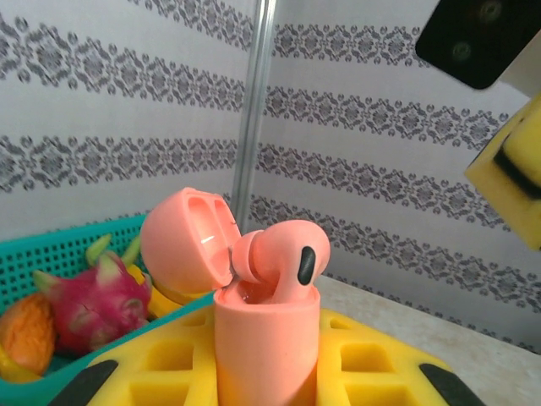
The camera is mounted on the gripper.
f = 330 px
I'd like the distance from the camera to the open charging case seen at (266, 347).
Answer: It's about 2.3 inches away.
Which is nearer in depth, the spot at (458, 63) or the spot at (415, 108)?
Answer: the spot at (458, 63)
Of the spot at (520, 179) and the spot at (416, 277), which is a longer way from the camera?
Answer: The spot at (416, 277) is further away.
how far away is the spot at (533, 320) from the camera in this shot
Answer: Close to 23.5 inches.
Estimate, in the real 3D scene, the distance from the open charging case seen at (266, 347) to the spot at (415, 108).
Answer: About 26.9 inches apart.
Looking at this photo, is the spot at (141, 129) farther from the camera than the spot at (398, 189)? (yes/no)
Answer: No.
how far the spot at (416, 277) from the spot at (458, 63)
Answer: approx 24.4 inches
